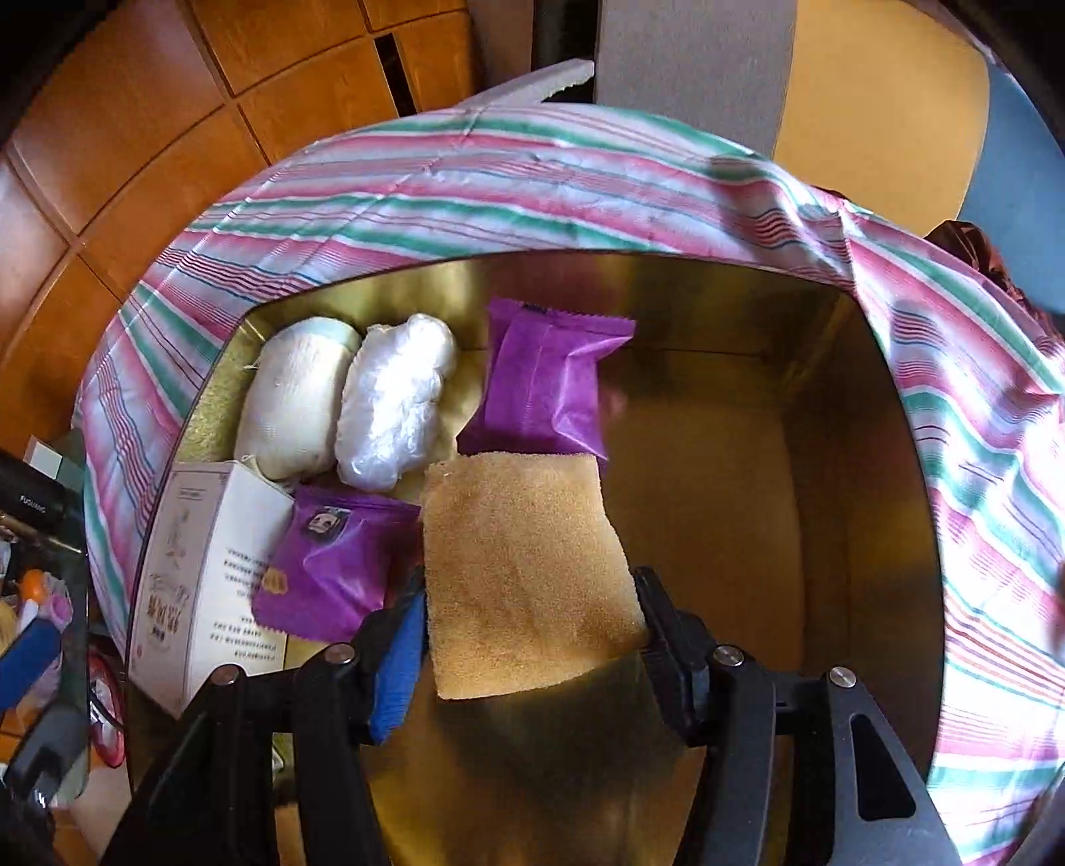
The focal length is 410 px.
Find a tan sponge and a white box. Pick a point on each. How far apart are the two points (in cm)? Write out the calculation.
Tan sponge: at (530, 590), depth ≈ 10.0 cm
White box: at (219, 524), depth ≈ 10.8 cm
Gap across the image ≈ 10.5 cm
Depth gap = 10.8 - 10.0 = 0.8 cm
Distance = sqrt(gap across the image^2 + depth gap^2) = sqrt(10.5^2 + 0.8^2) = 10.5 cm
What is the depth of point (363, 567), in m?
0.124
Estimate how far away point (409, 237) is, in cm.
23.5
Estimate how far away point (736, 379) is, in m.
0.157
